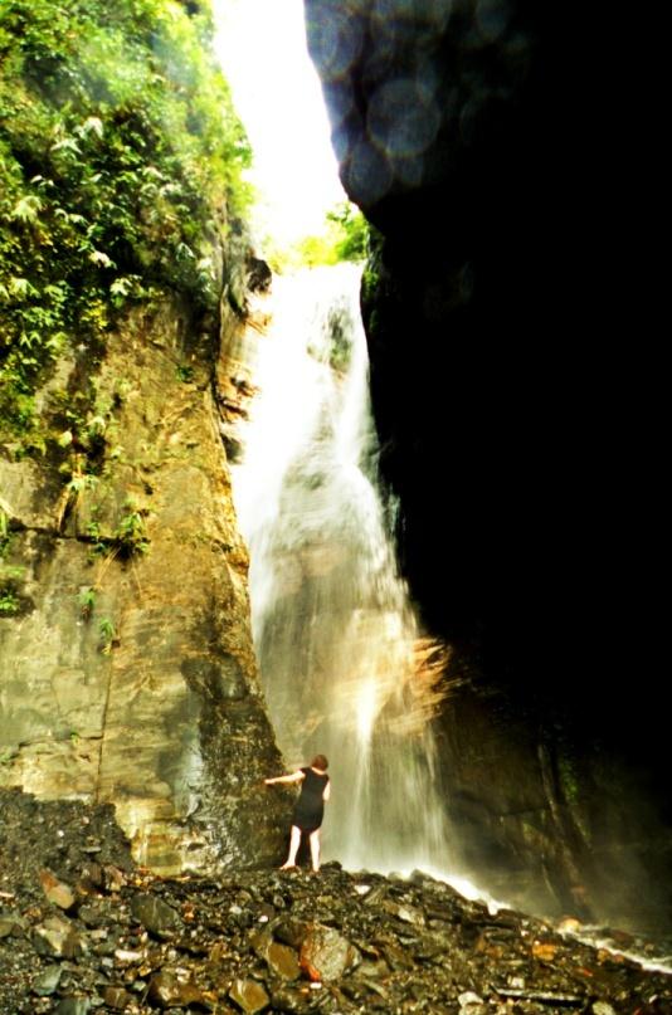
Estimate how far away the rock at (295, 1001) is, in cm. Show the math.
Edges: (270, 1002), (317, 1002)
Actual size ≈ 30.3 cm
Size in the image = 317 - 270 = 47 px
Focal length ≈ 560 px
Depth = focal length × actual size / size in the image = 560 × 30.3 / 47 = 361.0 cm
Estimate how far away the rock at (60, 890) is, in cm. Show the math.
Edges: (39, 878), (75, 904)
Actual size ≈ 33.4 cm
Size in the image = √((75 - 39)² + (904 - 878)²) = 44 px
Depth = focal length × actual size / size in the image = 560 × 33.4 / 44 = 425.1 cm
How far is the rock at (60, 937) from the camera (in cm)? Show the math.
Edges: (34, 939), (80, 939)
Actual size ≈ 31.3 cm
Size in the image = 80 - 34 = 46 px
Depth = focal length × actual size / size in the image = 560 × 31.3 / 46 = 381.0 cm
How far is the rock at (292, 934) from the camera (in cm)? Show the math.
Edges: (273, 933), (306, 933)
Actual size ≈ 24.4 cm
Size in the image = 306 - 273 = 33 px
Depth = focal length × actual size / size in the image = 560 × 24.4 / 33 = 414.1 cm
